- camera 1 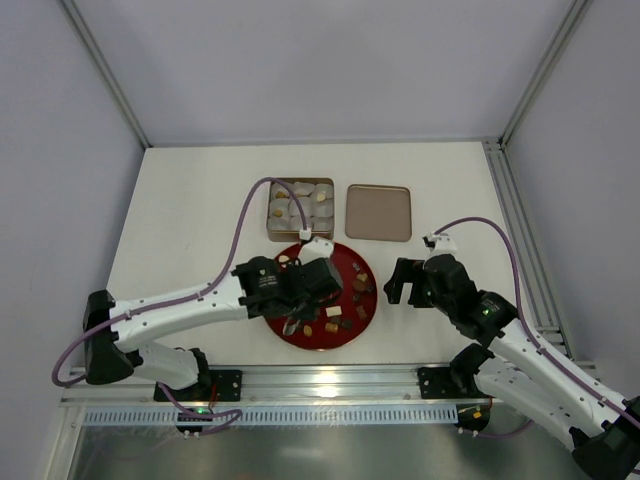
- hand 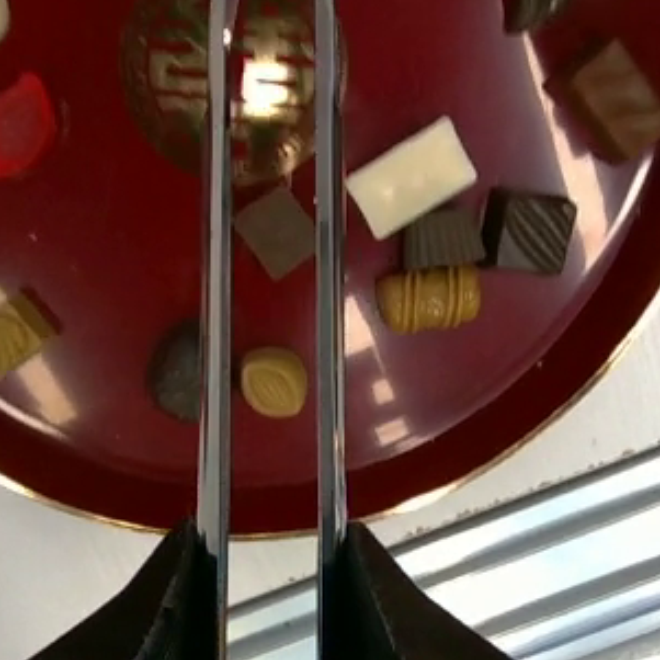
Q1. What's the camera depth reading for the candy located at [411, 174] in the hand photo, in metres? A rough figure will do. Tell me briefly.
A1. Depth: 0.26 metres.

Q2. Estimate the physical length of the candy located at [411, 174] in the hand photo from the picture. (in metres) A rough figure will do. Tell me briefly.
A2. It comes to about 0.04 metres.

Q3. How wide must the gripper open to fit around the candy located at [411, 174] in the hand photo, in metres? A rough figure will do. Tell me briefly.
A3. 0.02 metres or so.

